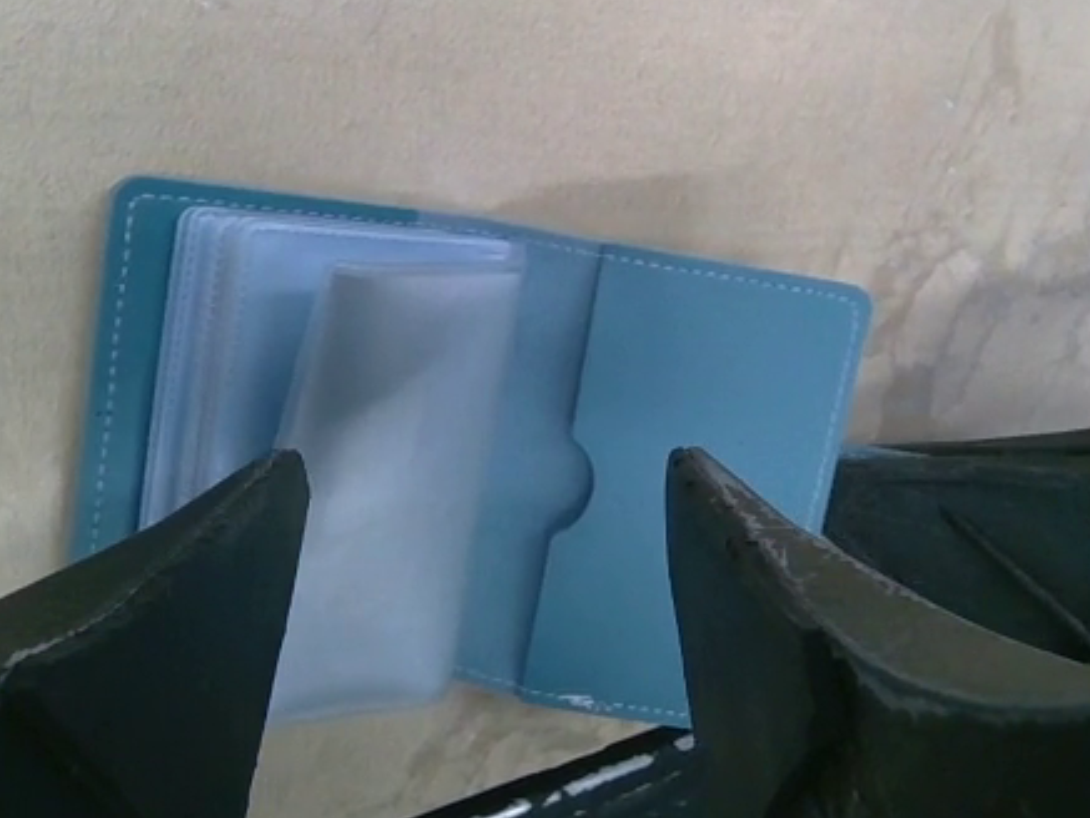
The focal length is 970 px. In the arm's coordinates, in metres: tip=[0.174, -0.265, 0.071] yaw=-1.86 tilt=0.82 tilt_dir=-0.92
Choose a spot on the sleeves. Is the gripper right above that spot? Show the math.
Sleeves: pixel (395, 475)
Where the gripper would land: (398, 419)
Error right in the picture ~ -0.001 m
Error up in the picture ~ -0.012 m
Picture right, in the arm's axes = (cos(yaw), sin(yaw)) = (cos(-1.86), sin(-1.86)) = (-0.285, -0.958)
Picture up, in the arm's axes = (-sin(yaw), cos(yaw)) = (0.958, -0.285)
Move = error right * picture right + error up * picture up = -0.001 * (-0.285, -0.958) + (-0.012) * (0.958, -0.285) = (-0.011, 0.004) m
Goal = tip + move = (0.174, -0.265) + (-0.011, 0.004) = (0.163, -0.261) m
Length of the move = sqrt((-0.011)**2 + 0.004**2) = 0.012 m
Lined up (within 0.02 m)? 0.012 < 0.02, so yes
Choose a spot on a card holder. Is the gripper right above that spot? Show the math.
Card holder: pixel (712, 387)
Where the gripper would land: (398, 419)
Error right in the picture ~ 0.067 m
Error up in the picture ~ -0.003 m
Picture right, in the arm's axes = (cos(yaw), sin(yaw)) = (cos(-1.86), sin(-1.86)) = (-0.285, -0.958)
Picture up, in the arm's axes = (-sin(yaw), cos(yaw)) = (0.958, -0.285)
Move = error right * picture right + error up * picture up = 0.067 * (-0.285, -0.958) + (-0.003) * (0.958, -0.285) = (-0.022, -0.063) m
Goal = tip + move = (0.174, -0.265) + (-0.022, -0.063) = (0.152, -0.328) m
Length of the move = sqrt((-0.022)**2 + (-0.063)**2) = 0.067 m
Lined up (within 0.02 m)? 0.067 >= 0.02, so no
